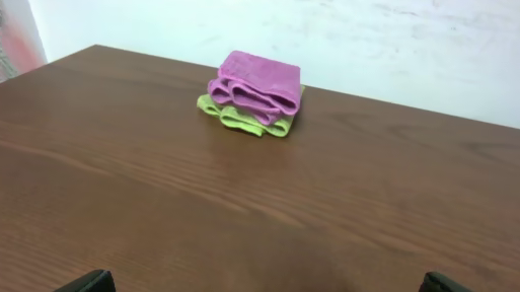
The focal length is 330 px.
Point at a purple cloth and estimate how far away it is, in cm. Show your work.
Pixel: (255, 85)
Endpoints: (217, 78), (299, 100)
Size in the image = √((299 - 217)² + (100 - 78)²) = 85 px
Physical size ≈ 11.3 cm
Distance from the camera = focal length · physical size / size in the image = 330 · 11.3 / 85 = 43.9 cm
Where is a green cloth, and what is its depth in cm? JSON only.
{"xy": [233, 117], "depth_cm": 44.7}
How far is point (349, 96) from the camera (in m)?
0.592
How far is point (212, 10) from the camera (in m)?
0.622
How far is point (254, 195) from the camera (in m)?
0.363
